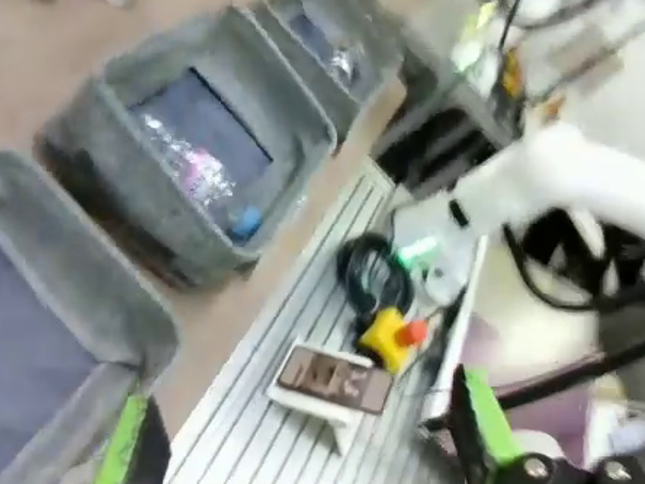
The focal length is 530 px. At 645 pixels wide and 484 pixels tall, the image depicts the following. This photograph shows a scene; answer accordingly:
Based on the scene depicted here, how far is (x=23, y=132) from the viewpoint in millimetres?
442

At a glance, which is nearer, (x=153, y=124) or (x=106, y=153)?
(x=106, y=153)

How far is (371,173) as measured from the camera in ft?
3.57

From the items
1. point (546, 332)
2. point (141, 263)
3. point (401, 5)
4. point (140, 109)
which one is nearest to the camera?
point (141, 263)

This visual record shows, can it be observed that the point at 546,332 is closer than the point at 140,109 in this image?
No

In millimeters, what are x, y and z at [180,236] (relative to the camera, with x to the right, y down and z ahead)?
(-121, -5, 440)

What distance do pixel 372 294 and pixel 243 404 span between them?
326 millimetres

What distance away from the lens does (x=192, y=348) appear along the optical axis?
1.569 feet

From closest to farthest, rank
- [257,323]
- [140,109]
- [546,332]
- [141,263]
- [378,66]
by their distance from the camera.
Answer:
[141,263] < [140,109] < [257,323] < [378,66] < [546,332]

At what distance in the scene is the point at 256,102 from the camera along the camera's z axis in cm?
65.3

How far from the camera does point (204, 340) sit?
490 millimetres

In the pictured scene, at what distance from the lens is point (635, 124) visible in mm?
2717

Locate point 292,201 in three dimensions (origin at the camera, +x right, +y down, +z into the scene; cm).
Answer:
(-3.0, -4.2, 53.9)

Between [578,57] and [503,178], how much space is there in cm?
154.0

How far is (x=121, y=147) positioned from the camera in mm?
402

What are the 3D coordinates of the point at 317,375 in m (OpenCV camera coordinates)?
(-0.005, 0.179, 0.692)

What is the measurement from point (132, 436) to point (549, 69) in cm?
234.1

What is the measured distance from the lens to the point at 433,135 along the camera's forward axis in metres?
2.26

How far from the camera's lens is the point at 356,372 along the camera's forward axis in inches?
27.43

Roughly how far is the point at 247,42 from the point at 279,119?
107 millimetres

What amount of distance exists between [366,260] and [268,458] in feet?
1.32

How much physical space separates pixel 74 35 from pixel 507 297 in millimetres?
954

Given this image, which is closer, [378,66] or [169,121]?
[169,121]
